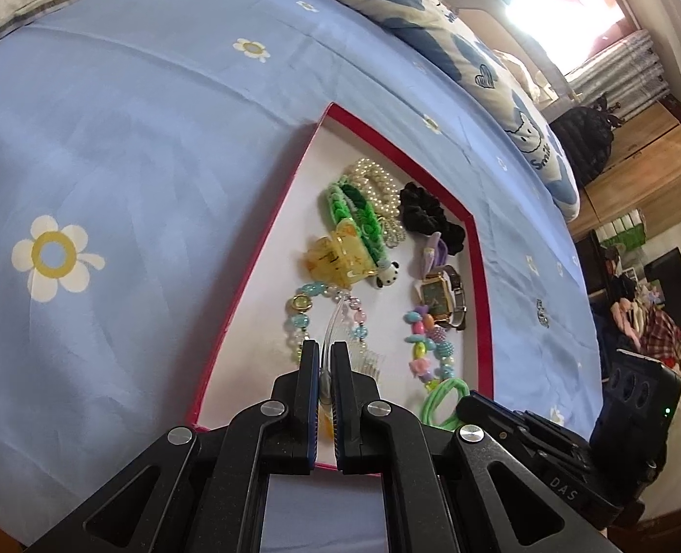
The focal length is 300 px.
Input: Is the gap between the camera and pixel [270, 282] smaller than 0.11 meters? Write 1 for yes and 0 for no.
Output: 0
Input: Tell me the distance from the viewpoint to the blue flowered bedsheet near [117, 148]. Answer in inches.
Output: Approximately 5 inches.
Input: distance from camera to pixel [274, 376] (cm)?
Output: Its depth is about 15 centimeters.
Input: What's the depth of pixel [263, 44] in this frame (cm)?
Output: 28 centimeters or so.
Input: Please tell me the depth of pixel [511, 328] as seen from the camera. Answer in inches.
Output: Roughly 14 inches from the viewpoint.
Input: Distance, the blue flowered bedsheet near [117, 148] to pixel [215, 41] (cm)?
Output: 20 centimeters or so.
